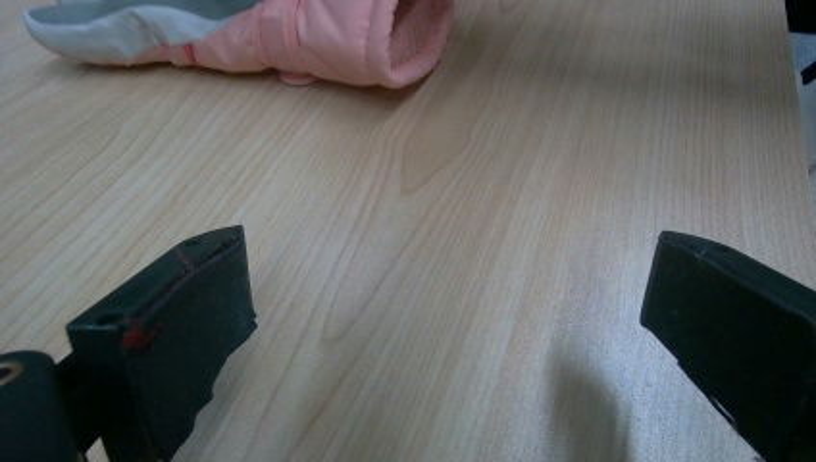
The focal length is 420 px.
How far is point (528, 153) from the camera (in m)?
0.153
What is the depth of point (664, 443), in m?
0.097
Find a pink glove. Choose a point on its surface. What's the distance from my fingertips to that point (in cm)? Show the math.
Where the fingertips would meet: pixel (445, 255), depth ≈ 11.2 cm
Pink glove: pixel (358, 43), depth ≈ 15.0 cm
Forward = object depth - fingertip depth = 15.0 - 11.2 = 3.8 cm
Right of the fingertips ≈ -2.8 cm
Down from the fingertips ≈ -7.4 cm
Straight-line distance = √(forward² + right² + down²) = √(3.8² + (-2.8)² + (-7.4)²) = 8.8 cm
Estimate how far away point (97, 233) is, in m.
0.144
